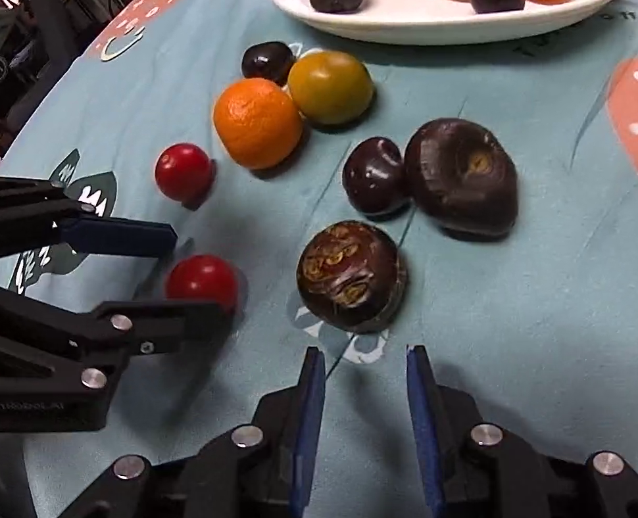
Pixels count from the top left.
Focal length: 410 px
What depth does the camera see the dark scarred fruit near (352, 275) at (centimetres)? 13.7 cm, roughly.
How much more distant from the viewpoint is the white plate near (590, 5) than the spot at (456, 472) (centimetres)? Estimated 7.0 cm.
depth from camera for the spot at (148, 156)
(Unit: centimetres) Roughly 24.9 cm.
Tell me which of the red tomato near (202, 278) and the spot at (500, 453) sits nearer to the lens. The spot at (500, 453) is nearer.
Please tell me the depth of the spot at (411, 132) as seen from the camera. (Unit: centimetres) The camera is 17.9 cm from the spot at (411, 132).
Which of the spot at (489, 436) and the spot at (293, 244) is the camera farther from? The more distant is the spot at (293, 244).
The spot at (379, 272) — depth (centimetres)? 13.7 cm.
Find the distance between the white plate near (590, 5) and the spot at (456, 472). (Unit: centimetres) About 21.0 cm.
